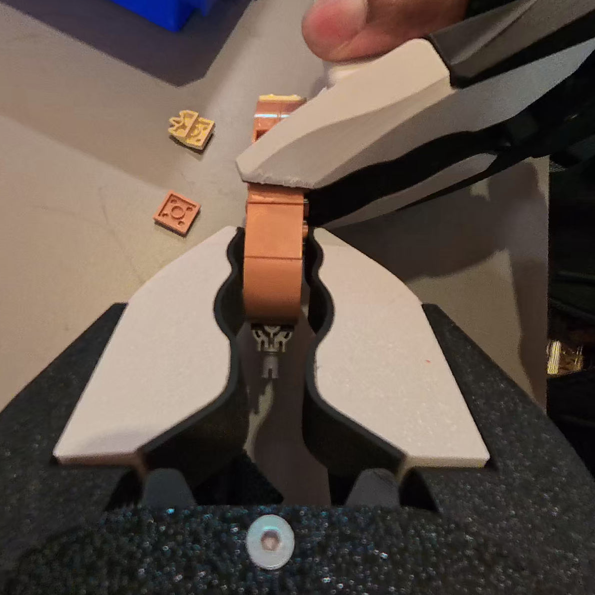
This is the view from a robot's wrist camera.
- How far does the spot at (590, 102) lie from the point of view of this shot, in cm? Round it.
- approx. 12 cm
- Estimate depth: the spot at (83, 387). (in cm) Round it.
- approx. 7 cm
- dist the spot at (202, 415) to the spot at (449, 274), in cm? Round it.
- approx. 18 cm
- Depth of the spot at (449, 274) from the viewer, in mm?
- approx. 214 mm
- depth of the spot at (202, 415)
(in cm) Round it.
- approx. 7 cm
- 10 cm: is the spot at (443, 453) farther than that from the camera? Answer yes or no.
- no
